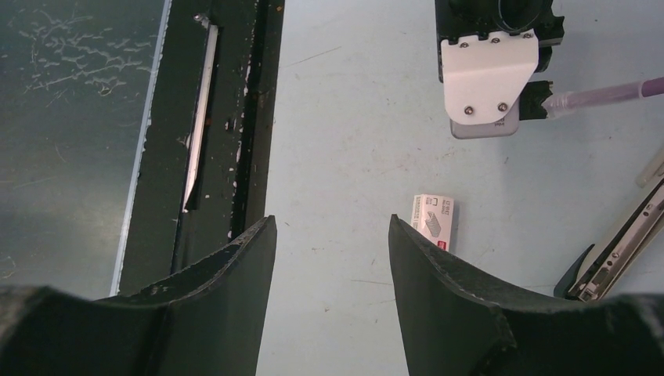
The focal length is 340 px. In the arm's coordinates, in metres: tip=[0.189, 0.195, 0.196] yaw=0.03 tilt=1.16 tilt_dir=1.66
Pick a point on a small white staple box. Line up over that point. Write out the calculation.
Small white staple box: at (432, 222)
Where the gripper would land: (358, 254)
Error right in the picture ≈ 0.069 m
Error up in the picture ≈ 0.027 m
Picture right, in the arm's axes = (cos(yaw), sin(yaw)) = (cos(0.03), sin(0.03)) = (1.000, 0.030)
Picture up, in the arm's axes = (-sin(yaw), cos(yaw)) = (-0.030, 1.000)
Move = error right · picture right + error up · picture up = 0.069 · (1.000, 0.030) + 0.027 · (-0.030, 1.000) = (0.068, 0.029) m
Target = tip + move = (0.189, 0.195) + (0.068, 0.029) = (0.257, 0.224) m
Distance to move = √(0.068² + 0.029²) = 0.074 m
Lined up before moving (within 0.02 m)? 0.074 ≥ 0.02, so no
